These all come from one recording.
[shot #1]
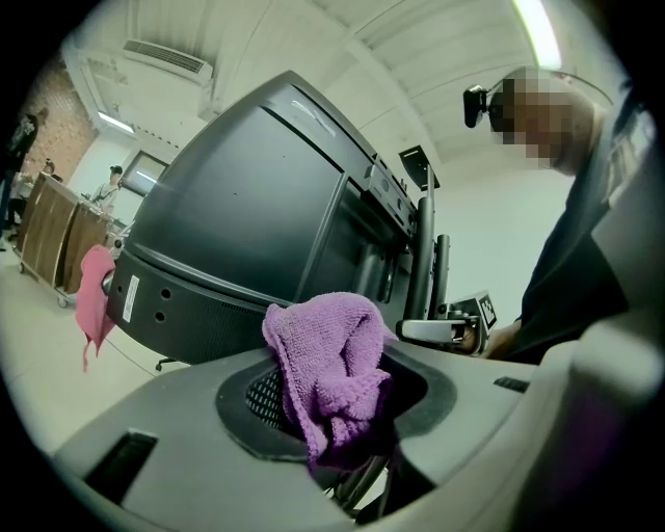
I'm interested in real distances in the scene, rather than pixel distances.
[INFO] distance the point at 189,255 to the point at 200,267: 0.9 inches
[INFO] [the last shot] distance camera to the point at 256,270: 9.1 inches
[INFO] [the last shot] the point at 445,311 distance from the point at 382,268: 7.1 inches
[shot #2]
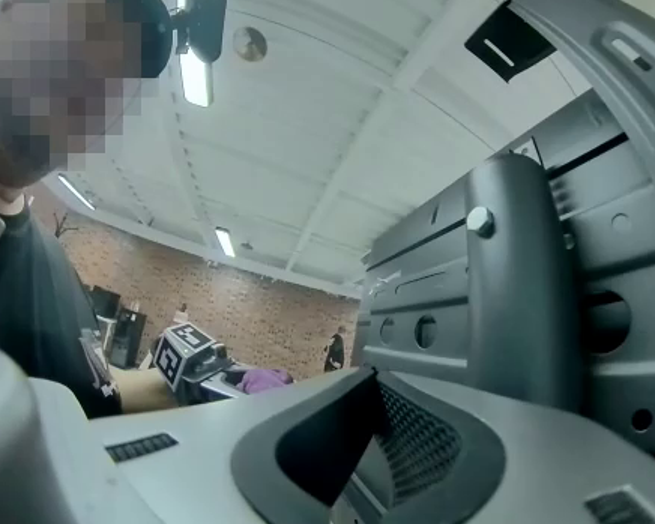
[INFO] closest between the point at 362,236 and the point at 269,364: the point at 362,236
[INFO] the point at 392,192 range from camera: 84.3 inches
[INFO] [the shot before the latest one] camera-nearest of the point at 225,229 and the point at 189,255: the point at 189,255
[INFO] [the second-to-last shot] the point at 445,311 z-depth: 9.4 inches
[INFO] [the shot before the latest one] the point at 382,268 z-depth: 15.2 inches
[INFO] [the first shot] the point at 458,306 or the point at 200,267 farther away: the point at 458,306
